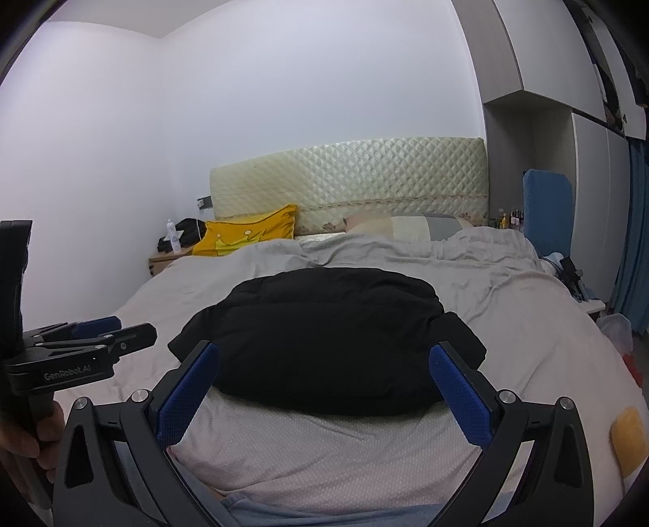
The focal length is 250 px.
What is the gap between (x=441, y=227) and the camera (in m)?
1.050

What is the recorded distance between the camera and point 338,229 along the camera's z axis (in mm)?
1462

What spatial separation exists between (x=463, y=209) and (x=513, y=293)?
0.846m

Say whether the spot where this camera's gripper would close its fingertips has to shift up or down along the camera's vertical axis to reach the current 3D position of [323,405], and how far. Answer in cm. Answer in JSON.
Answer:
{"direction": "down", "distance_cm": 17.1}

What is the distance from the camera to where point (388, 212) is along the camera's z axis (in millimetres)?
1358

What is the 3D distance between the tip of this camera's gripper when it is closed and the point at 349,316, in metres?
0.284

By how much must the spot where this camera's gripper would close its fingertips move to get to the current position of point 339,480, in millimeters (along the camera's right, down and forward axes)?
(22, 251, 121)

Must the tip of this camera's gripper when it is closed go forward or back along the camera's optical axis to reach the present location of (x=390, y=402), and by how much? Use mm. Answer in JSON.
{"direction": "forward", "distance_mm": 192}

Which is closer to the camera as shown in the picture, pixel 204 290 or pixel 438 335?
pixel 438 335

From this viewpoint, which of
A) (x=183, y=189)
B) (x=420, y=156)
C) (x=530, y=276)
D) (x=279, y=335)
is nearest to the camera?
(x=279, y=335)

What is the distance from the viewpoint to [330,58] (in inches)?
44.50

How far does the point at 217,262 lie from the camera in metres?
1.104

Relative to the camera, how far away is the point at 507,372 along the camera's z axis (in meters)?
0.357

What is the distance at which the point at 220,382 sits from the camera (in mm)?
387

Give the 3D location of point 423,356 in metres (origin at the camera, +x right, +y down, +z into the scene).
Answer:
(0.154, 0.131, 0.342)

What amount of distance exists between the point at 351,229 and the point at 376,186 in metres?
0.327

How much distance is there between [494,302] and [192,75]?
2.264 meters

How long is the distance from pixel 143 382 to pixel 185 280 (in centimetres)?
61.6

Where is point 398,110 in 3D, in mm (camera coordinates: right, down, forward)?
(447, -947, 1203)

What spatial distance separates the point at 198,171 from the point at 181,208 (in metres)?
0.366

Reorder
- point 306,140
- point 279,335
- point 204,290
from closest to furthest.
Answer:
point 279,335
point 204,290
point 306,140

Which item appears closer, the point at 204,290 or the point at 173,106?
the point at 204,290

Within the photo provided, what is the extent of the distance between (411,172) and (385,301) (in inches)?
42.87

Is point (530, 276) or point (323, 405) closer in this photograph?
point (323, 405)

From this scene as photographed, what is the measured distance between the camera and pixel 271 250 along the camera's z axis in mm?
1019

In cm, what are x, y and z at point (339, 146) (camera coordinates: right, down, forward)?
(9.6, -70.9, 130.3)

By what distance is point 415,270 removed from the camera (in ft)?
2.671
